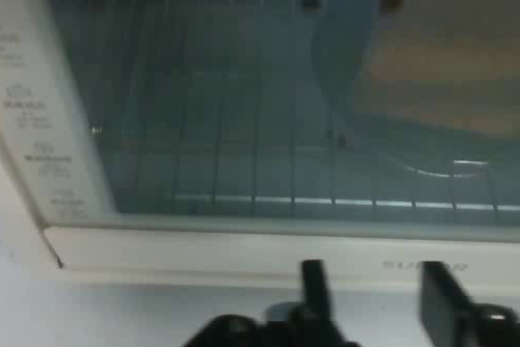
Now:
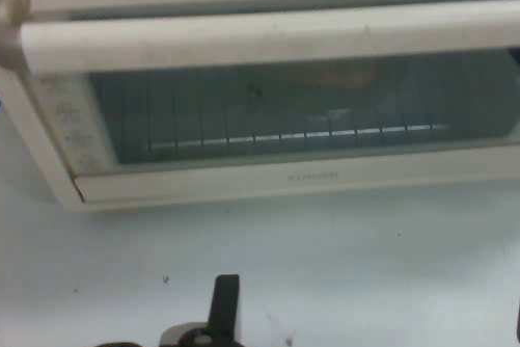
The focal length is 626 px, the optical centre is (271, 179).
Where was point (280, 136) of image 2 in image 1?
[374, 202]
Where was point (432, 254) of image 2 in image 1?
out of view
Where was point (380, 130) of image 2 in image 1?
out of view
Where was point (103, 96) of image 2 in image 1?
[91, 86]
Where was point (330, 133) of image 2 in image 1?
[449, 206]
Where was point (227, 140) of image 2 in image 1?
[292, 200]
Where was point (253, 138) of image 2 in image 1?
[332, 201]
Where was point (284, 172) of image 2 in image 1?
[381, 257]
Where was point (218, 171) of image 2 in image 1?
[273, 243]
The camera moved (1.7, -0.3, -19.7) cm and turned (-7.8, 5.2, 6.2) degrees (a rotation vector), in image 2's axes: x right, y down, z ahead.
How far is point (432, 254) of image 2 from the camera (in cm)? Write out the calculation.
In image 1: out of view, so can't triangulate
Depth by eye ≈ 57.2 cm
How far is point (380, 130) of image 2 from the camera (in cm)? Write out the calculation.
In image 1: out of view, so can't triangulate
Depth by eye ≈ 59.2 cm
